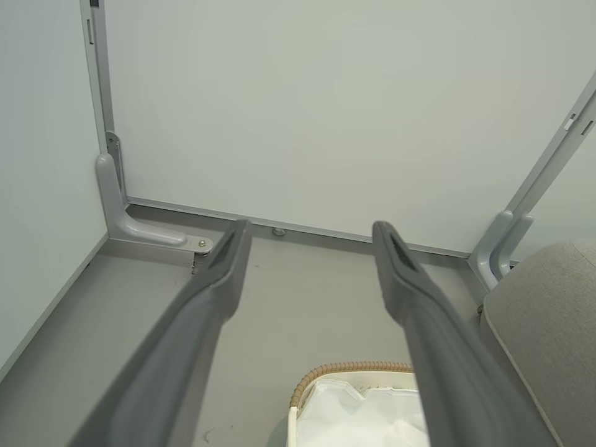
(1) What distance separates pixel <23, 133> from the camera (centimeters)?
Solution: 37.4 centimeters.
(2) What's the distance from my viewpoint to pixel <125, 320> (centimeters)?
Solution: 58.4 centimeters.
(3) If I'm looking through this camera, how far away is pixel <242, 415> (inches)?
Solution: 19.0 inches.
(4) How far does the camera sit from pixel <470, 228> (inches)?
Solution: 32.1 inches.
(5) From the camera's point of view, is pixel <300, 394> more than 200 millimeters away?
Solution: Yes.
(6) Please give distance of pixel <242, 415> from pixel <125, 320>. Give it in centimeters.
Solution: 29.8 centimeters.
